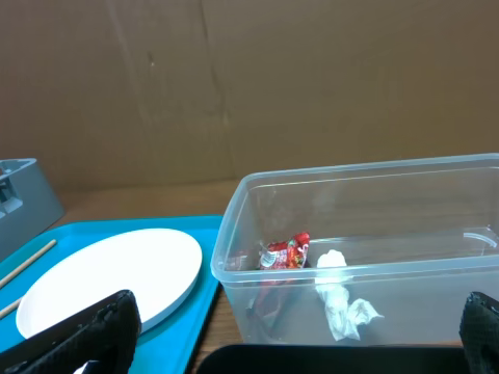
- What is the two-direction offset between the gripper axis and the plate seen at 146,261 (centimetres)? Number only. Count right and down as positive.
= [-19.5, 19.2]
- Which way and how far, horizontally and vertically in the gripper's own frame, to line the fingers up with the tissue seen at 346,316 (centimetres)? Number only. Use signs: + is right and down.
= [3.9, 14.3]
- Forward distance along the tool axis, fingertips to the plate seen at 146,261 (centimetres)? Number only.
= 27.3
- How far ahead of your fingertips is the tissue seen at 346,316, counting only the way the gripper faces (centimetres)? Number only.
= 13.8
